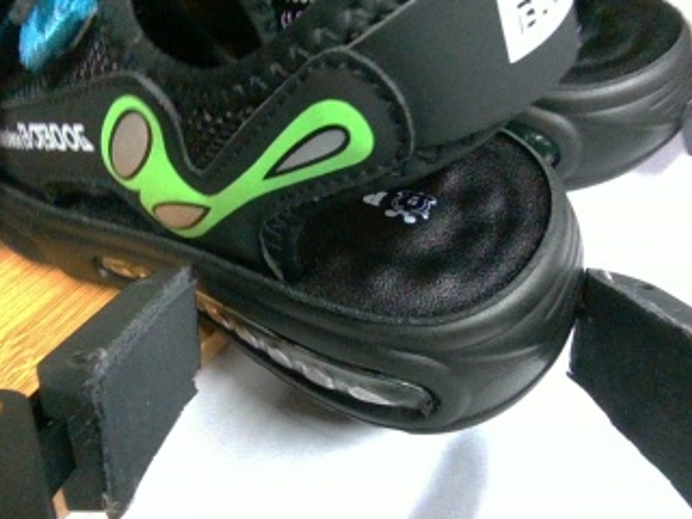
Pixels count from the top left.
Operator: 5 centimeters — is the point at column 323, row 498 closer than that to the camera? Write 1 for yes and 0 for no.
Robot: 0
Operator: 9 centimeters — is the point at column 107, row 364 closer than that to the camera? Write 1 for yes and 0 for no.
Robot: 1
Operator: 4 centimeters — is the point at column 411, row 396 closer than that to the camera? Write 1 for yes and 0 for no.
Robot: 0
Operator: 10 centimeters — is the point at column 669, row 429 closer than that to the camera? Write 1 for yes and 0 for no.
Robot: 1
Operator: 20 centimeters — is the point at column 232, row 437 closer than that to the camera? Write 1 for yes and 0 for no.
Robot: 1
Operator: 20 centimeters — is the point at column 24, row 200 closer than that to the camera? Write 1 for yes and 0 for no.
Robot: 1
